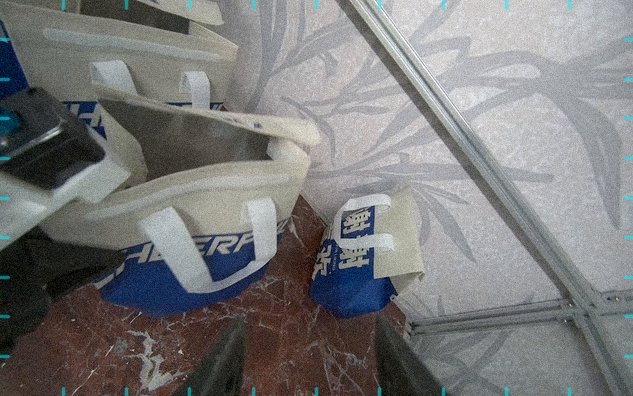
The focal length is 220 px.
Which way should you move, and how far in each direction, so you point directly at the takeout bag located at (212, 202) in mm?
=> left by 77 / up by 9
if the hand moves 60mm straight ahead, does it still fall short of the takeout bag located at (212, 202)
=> yes
